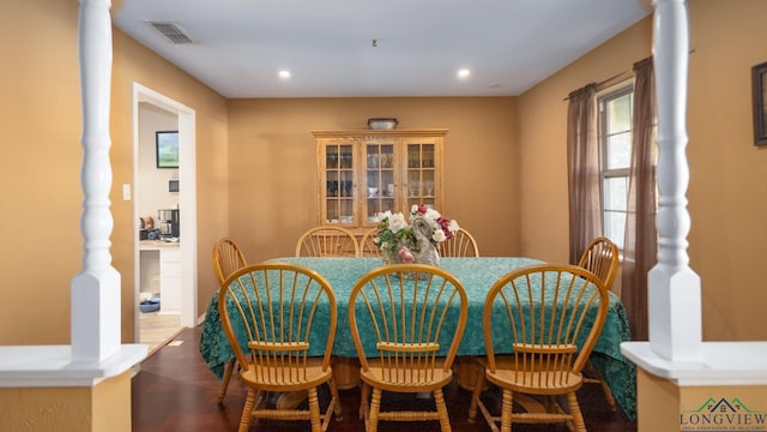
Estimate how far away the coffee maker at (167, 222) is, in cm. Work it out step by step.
Opposite edges: (168, 208), (168, 238)
Real size ≈ 35.0 cm
Size in pixels = 238 - 208 = 30 px
Focal length ≈ 400 px
Depth = focal length * real size / size in pixels = 400 * 35.0 / 30 = 466.7 cm
